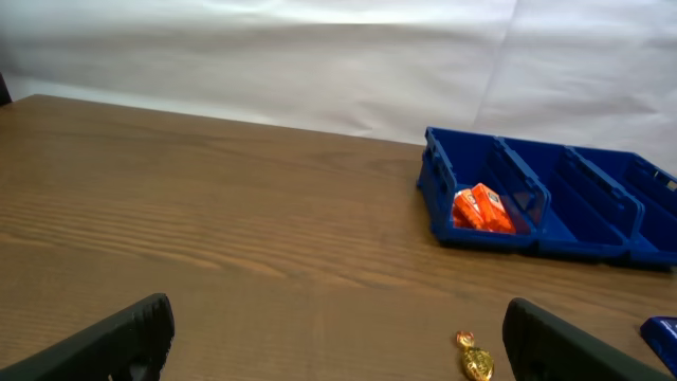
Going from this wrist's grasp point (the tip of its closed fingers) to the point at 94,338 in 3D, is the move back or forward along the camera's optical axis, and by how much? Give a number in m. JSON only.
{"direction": "back", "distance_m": 0.024}

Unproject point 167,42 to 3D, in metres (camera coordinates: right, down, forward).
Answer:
(-0.269, -0.245, 0.561)

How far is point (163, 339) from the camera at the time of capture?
9.7 centimetres

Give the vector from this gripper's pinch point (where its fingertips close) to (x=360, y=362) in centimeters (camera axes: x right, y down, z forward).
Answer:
(2.2, 9.3, 16.2)

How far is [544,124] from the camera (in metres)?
0.571

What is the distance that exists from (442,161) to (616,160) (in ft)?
0.908

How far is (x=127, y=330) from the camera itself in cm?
8.1

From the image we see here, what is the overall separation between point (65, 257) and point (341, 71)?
0.438 metres

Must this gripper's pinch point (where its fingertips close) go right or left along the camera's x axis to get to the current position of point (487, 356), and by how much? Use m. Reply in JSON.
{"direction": "right", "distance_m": 0.122}

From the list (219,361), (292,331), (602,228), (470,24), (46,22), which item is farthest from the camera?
(46,22)

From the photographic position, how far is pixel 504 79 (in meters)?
0.538

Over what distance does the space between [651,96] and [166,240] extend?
0.728 m

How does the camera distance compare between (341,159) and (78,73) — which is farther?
(78,73)

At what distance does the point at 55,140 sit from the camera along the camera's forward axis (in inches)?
19.31

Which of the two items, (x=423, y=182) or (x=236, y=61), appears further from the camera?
(x=236, y=61)

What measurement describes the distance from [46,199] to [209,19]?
0.345 meters

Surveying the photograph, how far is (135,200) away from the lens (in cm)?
39.4

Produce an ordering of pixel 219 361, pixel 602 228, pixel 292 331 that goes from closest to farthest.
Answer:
1. pixel 219 361
2. pixel 292 331
3. pixel 602 228

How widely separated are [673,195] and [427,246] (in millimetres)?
303

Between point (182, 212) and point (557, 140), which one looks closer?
point (182, 212)

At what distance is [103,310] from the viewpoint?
27.1 centimetres

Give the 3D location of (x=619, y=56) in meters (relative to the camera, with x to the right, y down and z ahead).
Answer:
(0.433, -0.202, 0.510)

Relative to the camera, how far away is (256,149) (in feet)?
1.749

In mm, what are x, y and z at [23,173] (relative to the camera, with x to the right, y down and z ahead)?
(-375, -23, 414)

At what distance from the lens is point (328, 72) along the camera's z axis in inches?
21.95

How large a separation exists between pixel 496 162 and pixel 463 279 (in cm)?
18.2

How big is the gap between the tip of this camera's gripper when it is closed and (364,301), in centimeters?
22.2
